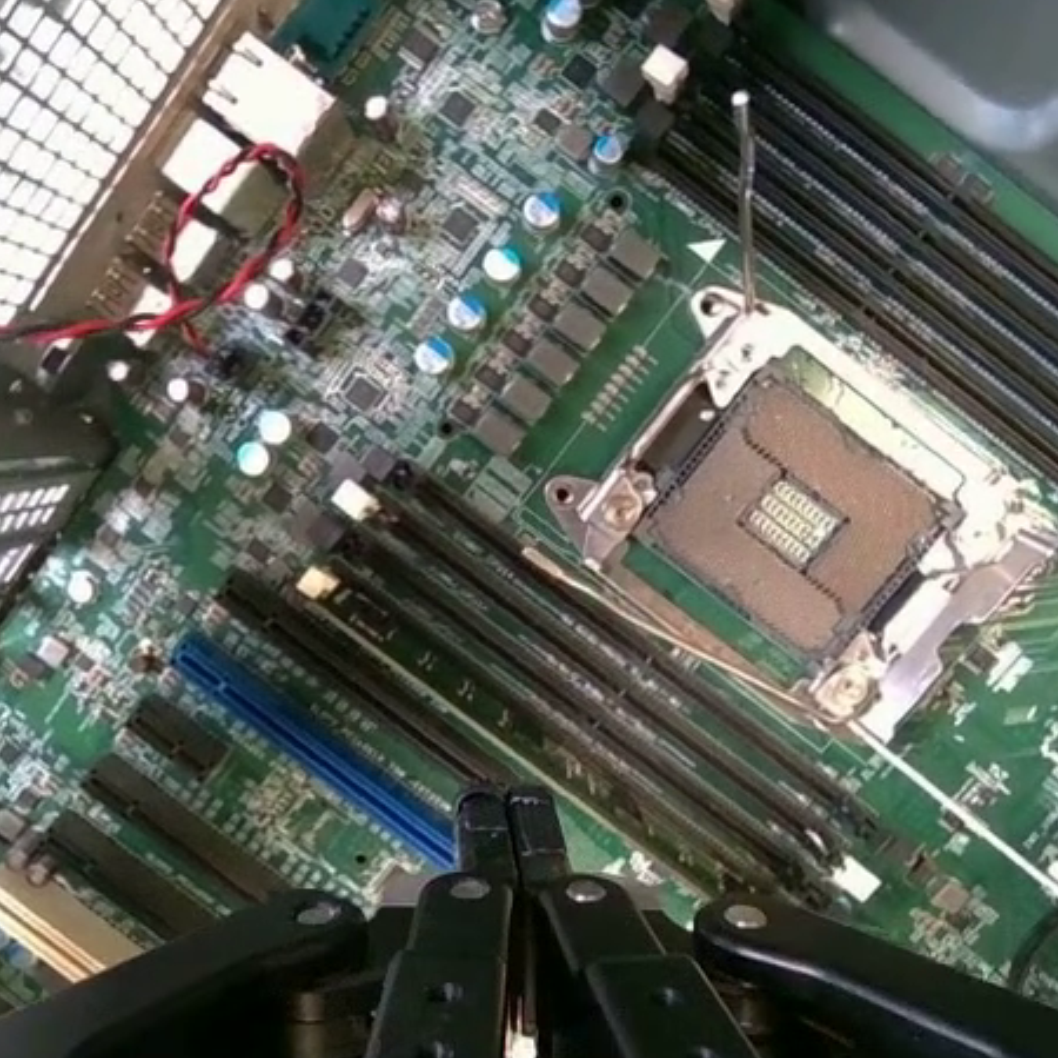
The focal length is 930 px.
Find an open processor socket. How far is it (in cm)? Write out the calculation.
Location: (802, 506)
Edges: (661, 408), (951, 636)
Apparent span = sqrt((951 - 661)**2 + (636 - 408)**2) = 369 px
True span ~ 8.5 cm
Distance = focal length * true span / apparent span = 930 * 8.5 / 369 = 21.4 cm
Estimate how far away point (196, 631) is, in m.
0.237
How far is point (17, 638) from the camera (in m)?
0.241
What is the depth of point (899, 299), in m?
0.212
